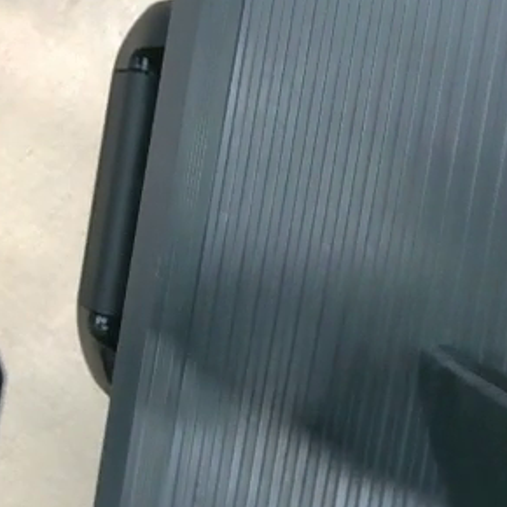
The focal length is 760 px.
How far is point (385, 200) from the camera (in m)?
0.166
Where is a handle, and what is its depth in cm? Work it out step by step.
Location: (138, 62)
Endpoints: (89, 370), (146, 10)
Span in the image = √((146 - 89)² + (370 - 10)²) = 364 px
Physical span ≈ 13.2 cm
Distance from the camera = focal length · physical span / span in the image = 760 · 13.2 / 364 = 27.6 cm
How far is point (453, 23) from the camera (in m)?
0.163
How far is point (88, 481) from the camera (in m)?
0.300
